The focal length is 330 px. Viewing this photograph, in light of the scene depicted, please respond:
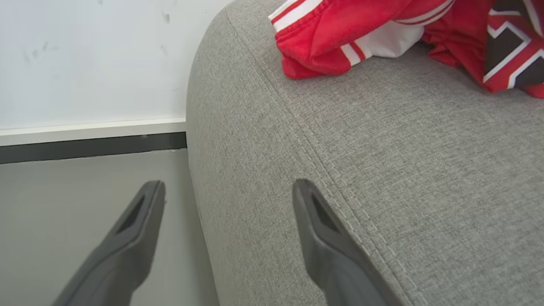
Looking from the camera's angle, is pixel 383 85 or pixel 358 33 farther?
pixel 383 85

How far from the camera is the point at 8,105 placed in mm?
468

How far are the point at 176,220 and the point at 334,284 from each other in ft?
1.52

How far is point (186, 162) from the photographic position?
23.12 inches

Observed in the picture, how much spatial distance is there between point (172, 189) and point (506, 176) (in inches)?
19.06

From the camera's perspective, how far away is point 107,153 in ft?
1.87

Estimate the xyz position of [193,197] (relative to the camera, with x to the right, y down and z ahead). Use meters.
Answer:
(-0.135, 0.075, 0.534)

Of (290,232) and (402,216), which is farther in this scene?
(290,232)

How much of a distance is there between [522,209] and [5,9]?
0.56 m

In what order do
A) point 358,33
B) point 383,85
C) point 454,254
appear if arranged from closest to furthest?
point 454,254, point 358,33, point 383,85

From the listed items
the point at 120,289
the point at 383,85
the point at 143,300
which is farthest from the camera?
the point at 143,300

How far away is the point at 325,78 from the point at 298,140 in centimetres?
4.8

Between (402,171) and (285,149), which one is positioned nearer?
(402,171)

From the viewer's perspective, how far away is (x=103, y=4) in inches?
17.05

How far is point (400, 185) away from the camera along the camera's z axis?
0.15 meters

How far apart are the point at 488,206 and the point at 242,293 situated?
14.9cm

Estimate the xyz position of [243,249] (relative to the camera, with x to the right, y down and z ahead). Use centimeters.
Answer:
(-1.9, 6.4, 20.7)

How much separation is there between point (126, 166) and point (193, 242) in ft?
0.69

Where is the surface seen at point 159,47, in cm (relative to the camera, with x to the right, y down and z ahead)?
(-17.4, -16.4, 49.3)

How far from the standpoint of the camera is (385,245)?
13.5 centimetres

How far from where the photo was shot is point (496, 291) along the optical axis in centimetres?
11.3

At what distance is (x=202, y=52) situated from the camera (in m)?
0.35

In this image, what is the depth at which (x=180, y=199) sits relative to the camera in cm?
52.9
